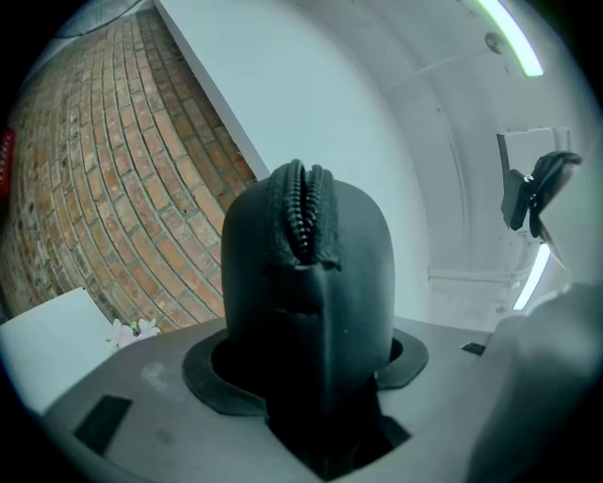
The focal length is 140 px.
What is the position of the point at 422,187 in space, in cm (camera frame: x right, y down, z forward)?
(140.7, -64.5, 135.5)

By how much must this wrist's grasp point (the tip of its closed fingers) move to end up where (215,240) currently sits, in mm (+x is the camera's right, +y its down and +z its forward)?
(-287, -57, 294)

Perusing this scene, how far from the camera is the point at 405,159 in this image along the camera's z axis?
3.488 ft

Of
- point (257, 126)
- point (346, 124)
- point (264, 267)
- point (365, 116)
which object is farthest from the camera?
point (365, 116)

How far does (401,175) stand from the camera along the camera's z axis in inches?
37.45

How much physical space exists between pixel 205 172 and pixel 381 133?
108.4 centimetres

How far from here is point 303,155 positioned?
42.0cm

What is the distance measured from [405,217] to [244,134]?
1.13 m

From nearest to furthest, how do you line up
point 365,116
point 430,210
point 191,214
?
point 191,214
point 365,116
point 430,210

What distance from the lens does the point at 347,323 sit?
0.210 feet

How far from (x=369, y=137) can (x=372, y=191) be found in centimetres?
36.1

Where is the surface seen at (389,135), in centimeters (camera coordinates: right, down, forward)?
(67.6, -84.3, 88.0)

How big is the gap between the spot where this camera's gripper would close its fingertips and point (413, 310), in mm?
1710

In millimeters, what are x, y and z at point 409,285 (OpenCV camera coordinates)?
(908, 382, 1045)

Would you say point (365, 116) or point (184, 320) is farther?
point (365, 116)

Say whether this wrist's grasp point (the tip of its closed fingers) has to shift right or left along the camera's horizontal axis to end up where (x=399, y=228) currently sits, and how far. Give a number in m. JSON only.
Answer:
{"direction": "right", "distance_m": 0.647}

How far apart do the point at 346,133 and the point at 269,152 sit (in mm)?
427

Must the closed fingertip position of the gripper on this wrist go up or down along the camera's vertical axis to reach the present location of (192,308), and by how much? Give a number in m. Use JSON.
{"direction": "down", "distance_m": 0.158}

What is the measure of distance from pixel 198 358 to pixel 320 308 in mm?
86

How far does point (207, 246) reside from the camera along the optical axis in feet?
1.28

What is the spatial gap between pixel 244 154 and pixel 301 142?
186mm

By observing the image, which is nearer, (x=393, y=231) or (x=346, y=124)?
(x=346, y=124)

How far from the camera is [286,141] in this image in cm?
38.6

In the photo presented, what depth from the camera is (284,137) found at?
38.0cm

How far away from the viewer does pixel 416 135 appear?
106.0 cm

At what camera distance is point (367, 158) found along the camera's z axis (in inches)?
25.55

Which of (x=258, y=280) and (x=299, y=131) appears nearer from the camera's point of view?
(x=258, y=280)
